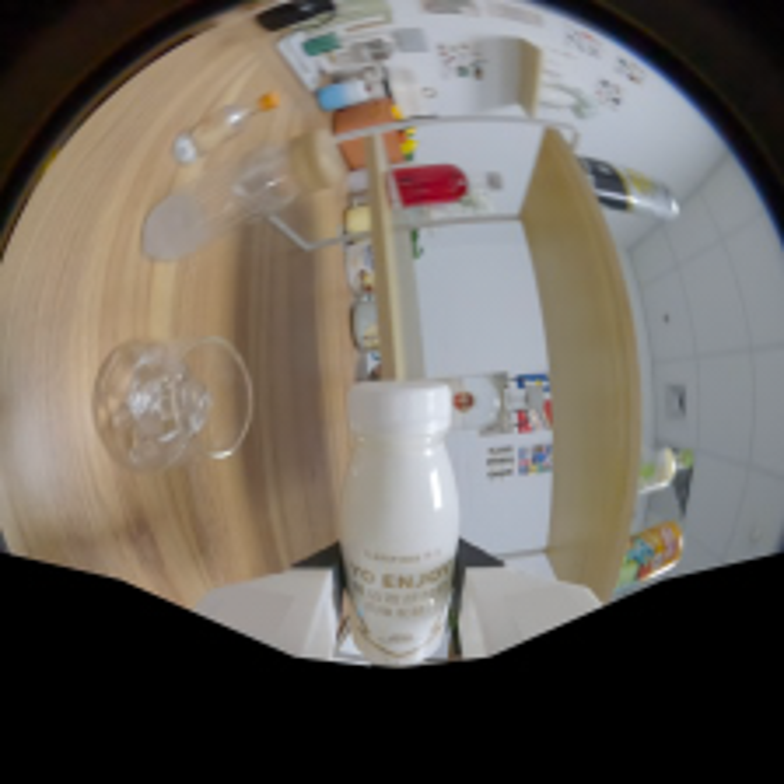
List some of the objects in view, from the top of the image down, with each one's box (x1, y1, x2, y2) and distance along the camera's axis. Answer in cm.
wooden shelf: [368, 130, 640, 602]; 21.7 cm
red bottle: [392, 164, 469, 206]; 20.1 cm

